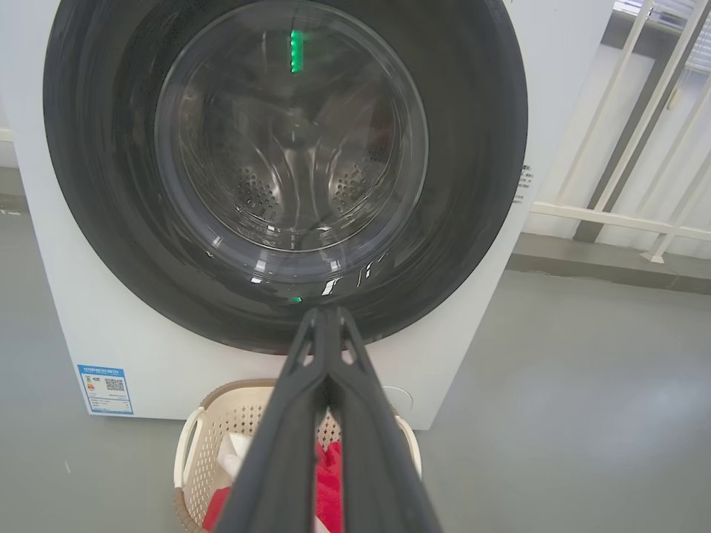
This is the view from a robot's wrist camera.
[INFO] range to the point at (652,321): 121.7 centimetres
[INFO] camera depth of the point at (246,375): 54.2 centimetres
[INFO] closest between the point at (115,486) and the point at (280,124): The point at (280,124)
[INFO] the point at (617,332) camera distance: 114.1 centimetres
